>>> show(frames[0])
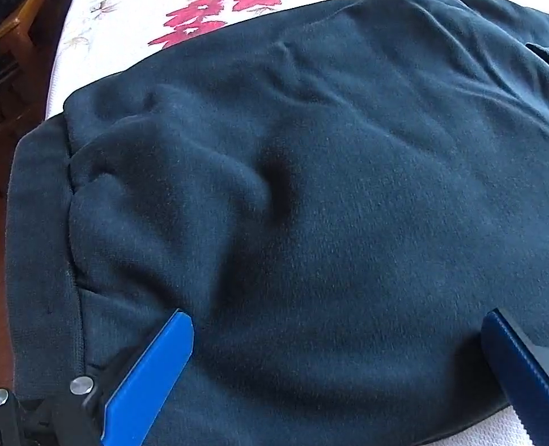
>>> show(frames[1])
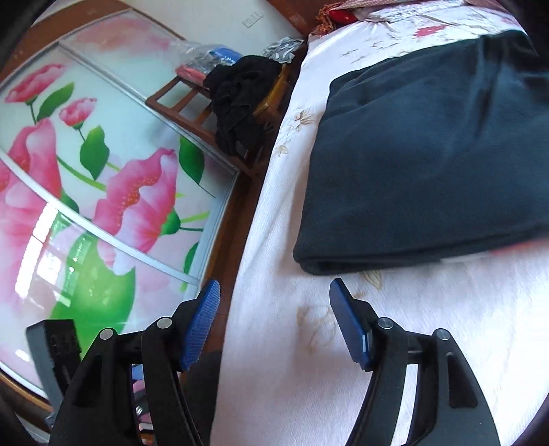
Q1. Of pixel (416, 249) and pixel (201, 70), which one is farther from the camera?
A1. Pixel (201, 70).

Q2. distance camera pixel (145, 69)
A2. Approximately 91.9 centimeters.

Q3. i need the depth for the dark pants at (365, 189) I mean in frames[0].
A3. Approximately 12.4 centimeters.

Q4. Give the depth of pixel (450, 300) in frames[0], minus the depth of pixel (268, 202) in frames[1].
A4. -15.2 centimeters.

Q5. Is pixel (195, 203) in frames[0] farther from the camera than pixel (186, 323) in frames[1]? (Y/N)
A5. Y.

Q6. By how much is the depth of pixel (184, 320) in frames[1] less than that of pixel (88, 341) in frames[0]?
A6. 2.6 centimeters.

